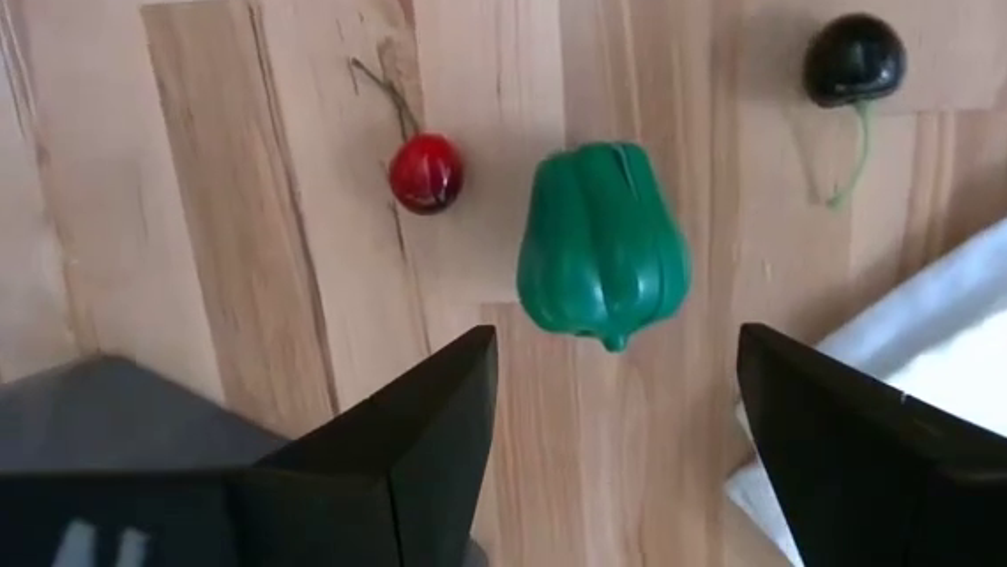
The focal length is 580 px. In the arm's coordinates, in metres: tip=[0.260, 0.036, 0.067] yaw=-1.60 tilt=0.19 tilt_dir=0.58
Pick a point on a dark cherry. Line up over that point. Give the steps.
Dark cherry: pixel (854, 60)
Where the gripper would land: (628, 296)
Error right in the picture ≈ 0.058 m
Error up in the picture ≈ 0.059 m
Picture right, in the arm's axes = (cos(yaw), sin(yaw)) = (cos(-1.60), sin(-1.60)) = (-0.029, -1.000)
Picture up, in the arm's axes = (-sin(yaw), cos(yaw)) = (1.000, -0.029)
Move = error right × picture right + error up × picture up = 0.058 × (-0.029, -1.000) + 0.059 × (1.000, -0.029) = (0.057, -0.060) m
Target = tip + move = (0.260, 0.036) + (0.057, -0.060) = (0.317, -0.024) m
Distance to move = √(0.057² + (-0.060)²) = 0.083 m
Already lined up (within 0.02 m)? 0.083 ≥ 0.02, so no
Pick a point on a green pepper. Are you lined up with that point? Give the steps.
Green pepper: pixel (601, 264)
Where the gripper would land: (628, 296)
Error right in the picture ≈ -0.006 m
Error up in the picture ≈ 0.008 m
Picture right, in the arm's axes = (cos(yaw), sin(yaw)) = (cos(-1.60), sin(-1.60)) = (-0.029, -1.000)
Picture up, in the arm's axes = (-sin(yaw), cos(yaw)) = (1.000, -0.029)
Move = error right × picture right + error up × picture up = -0.006 × (-0.029, -1.000) + 0.008 × (1.000, -0.029) = (0.008, 0.006) m
Target = tip + move = (0.260, 0.036) + (0.008, 0.006) = (0.268, 0.042) m
Distance to move = √(0.008² + 0.006²) = 0.010 m
Lined up (within 0.02 m)? 0.010 < 0.02, so yes
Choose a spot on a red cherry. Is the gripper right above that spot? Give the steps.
Red cherry: pixel (424, 173)
Where the gripper would land: (628, 296)
Error right in the picture ≈ -0.060 m
Error up in the picture ≈ 0.027 m
Picture right, in the arm's axes = (cos(yaw), sin(yaw)) = (cos(-1.60), sin(-1.60)) = (-0.029, -1.000)
Picture up, in the arm's axes = (-sin(yaw), cos(yaw)) = (1.000, -0.029)
Move = error right × picture right + error up × picture up = -0.060 × (-0.029, -1.000) + 0.027 × (1.000, -0.029) = (0.029, 0.059) m
Target = tip + move = (0.260, 0.036) + (0.029, 0.059) = (0.289, 0.095) m
Distance to move = √(0.029² + 0.059²) = 0.066 m
Lined up (within 0.02 m)? 0.066 ≥ 0.02, so no
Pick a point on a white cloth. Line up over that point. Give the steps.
White cloth: pixel (984, 338)
Where the gripper would land: (628, 296)
Error right in the picture ≈ 0.105 m
Error up in the picture ≈ -0.019 m
Picture right, in the arm's axes = (cos(yaw), sin(yaw)) = (cos(-1.60), sin(-1.60)) = (-0.029, -1.000)
Picture up, in the arm's axes = (-sin(yaw), cos(yaw)) = (1.000, -0.029)
Move = error right × picture right + error up × picture up = 0.105 × (-0.029, -1.000) + (-0.019) × (1.000, -0.029) = (-0.022, -0.104) m
Target = tip + move = (0.260, 0.036) + (-0.022, -0.104) = (0.238, -0.068) m
Distance to move = √((-0.022)² + (-0.104)²) = 0.106 m
Already lined up (within 0.02 m)? 0.106 ≥ 0.02, so no
